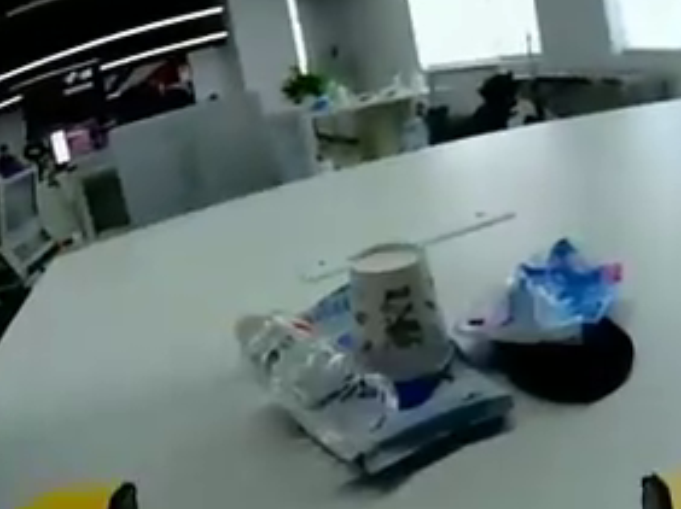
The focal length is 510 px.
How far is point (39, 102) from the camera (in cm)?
274.8
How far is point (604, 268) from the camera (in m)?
0.40
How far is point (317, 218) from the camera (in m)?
0.82
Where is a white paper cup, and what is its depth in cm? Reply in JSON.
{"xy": [402, 334], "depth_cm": 33.7}
